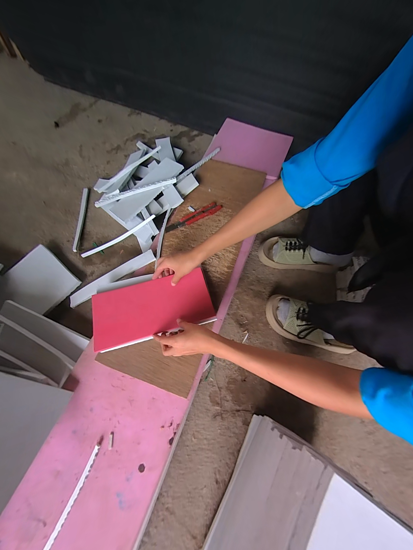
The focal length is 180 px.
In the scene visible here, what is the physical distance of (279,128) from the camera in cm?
67.8

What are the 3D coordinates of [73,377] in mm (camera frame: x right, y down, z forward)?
(-298, 230, 402)

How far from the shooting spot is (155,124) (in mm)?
818

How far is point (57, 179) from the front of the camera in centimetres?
68.1

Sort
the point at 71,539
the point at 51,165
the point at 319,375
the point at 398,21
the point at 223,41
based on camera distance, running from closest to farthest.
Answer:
the point at 319,375
the point at 71,539
the point at 398,21
the point at 223,41
the point at 51,165

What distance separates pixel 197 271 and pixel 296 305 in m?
0.275

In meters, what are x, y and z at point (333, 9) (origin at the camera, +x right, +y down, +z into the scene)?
(0.311, -0.652, 0.439)

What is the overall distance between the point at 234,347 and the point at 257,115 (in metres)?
0.808

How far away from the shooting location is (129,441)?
36.6cm

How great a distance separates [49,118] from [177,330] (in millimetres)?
1119

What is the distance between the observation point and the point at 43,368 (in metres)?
0.405

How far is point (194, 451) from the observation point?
15.99 inches

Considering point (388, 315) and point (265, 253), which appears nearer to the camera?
point (388, 315)

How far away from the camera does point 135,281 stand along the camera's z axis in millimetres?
455

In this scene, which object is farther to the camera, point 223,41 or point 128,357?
point 223,41

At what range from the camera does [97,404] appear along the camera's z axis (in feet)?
1.279

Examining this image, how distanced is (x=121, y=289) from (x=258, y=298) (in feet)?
1.230

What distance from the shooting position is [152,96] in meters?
0.821

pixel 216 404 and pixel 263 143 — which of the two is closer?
pixel 216 404

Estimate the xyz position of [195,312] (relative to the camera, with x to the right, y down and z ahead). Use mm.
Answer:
(-27, 90, 422)

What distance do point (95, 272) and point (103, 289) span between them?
0.148 m

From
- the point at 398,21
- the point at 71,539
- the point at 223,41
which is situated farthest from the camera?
the point at 223,41

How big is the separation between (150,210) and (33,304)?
42.0 cm
